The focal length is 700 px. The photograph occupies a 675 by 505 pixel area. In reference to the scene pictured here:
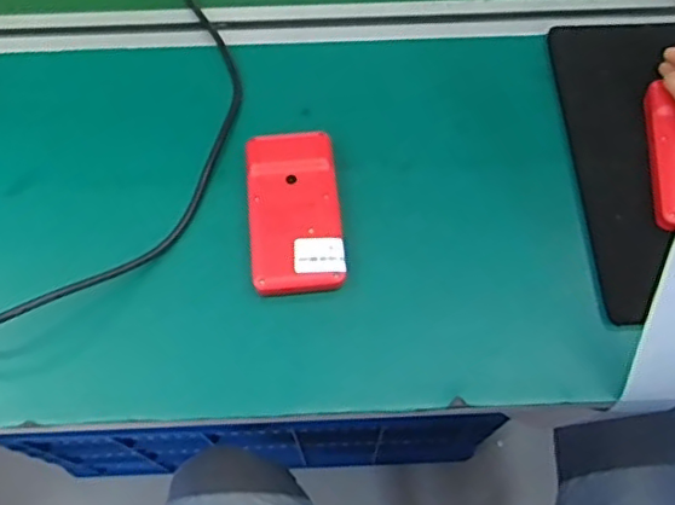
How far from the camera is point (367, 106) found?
1.802 feet

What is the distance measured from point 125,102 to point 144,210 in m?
0.092

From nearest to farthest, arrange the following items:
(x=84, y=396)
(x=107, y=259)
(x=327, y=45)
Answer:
(x=84, y=396) < (x=107, y=259) < (x=327, y=45)

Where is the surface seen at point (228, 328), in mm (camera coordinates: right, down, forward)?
(-73, 51, 471)

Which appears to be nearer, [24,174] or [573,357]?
[573,357]

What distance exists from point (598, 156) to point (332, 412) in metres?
0.273

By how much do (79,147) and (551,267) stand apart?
357 millimetres

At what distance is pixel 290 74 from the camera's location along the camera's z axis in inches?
21.66

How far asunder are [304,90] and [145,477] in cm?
76.0

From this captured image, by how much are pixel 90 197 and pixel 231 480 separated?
0.317 meters

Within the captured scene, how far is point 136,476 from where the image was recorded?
3.550ft

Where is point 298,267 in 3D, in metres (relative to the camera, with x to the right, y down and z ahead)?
(-0.026, 0.010, 0.471)

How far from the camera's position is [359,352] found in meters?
0.465

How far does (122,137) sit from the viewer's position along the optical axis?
0.528 m

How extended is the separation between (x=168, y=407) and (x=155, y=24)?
1.054ft

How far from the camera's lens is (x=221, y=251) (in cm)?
49.3

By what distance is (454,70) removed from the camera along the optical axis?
0.564m

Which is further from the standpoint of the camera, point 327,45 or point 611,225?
point 327,45

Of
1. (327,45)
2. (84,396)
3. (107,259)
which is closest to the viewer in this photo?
(84,396)

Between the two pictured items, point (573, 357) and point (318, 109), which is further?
point (318, 109)

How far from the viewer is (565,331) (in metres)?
0.478

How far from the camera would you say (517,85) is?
1.817ft

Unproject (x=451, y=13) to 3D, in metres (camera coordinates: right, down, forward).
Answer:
(0.095, -0.199, 0.586)
